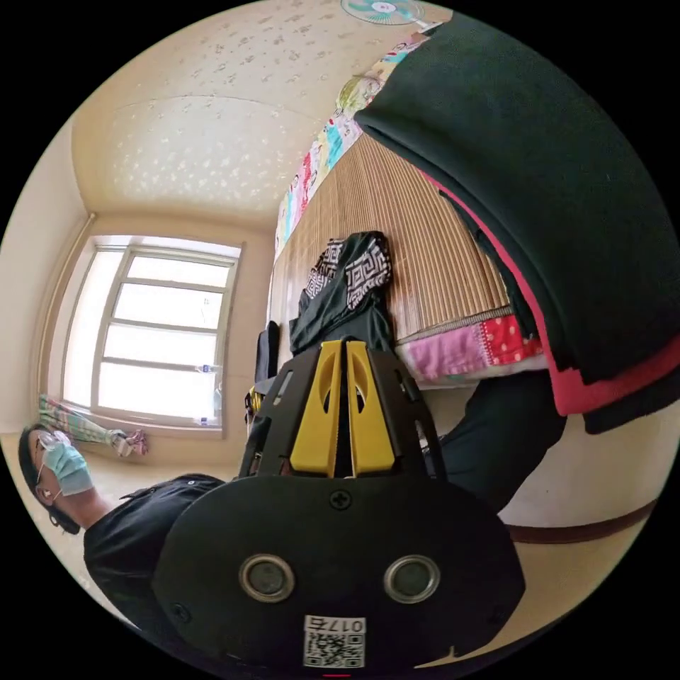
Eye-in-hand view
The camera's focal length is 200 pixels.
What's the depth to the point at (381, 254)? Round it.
Looks like 39cm.

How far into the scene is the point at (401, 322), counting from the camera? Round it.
The depth is 36cm.

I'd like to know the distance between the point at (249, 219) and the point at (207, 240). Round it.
My estimate is 51cm.

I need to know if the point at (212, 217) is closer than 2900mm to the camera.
yes

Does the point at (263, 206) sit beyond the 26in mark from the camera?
yes

